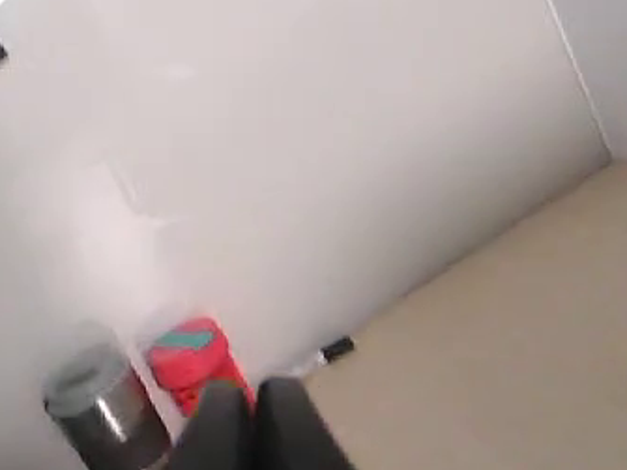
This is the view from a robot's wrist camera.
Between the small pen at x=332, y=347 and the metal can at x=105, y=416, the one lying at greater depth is the small pen.
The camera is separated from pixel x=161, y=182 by 96.1 cm.
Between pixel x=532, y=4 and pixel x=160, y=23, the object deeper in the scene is pixel x=532, y=4.
